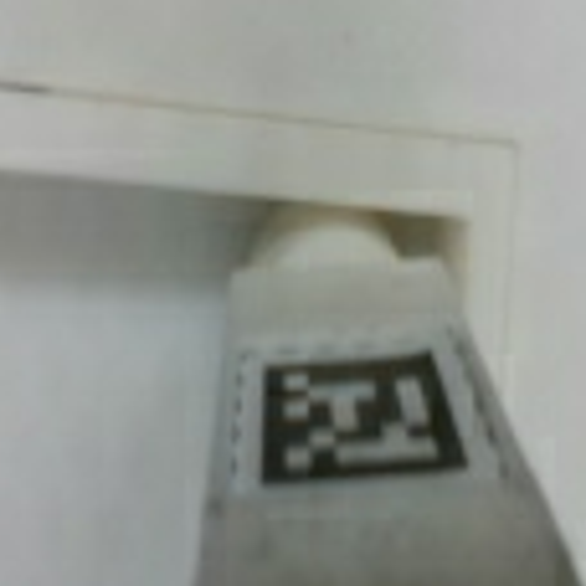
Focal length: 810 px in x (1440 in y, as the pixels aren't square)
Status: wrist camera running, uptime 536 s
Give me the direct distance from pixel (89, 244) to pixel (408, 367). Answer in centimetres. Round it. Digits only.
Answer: 8
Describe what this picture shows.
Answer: A blurry close-up shows a pale tapered part with a black and white marker on it, next to a rounded white piece in the corner of a white panel with a raised rim.
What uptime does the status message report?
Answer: The reported uptime is 536 s.
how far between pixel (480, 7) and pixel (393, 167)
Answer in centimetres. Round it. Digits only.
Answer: 2
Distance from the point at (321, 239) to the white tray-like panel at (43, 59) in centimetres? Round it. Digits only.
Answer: 4
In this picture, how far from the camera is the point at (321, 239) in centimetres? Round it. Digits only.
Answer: 13
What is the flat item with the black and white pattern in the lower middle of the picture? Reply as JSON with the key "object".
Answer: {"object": "square black and white marker tag"}
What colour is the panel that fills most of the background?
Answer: White or pale grey
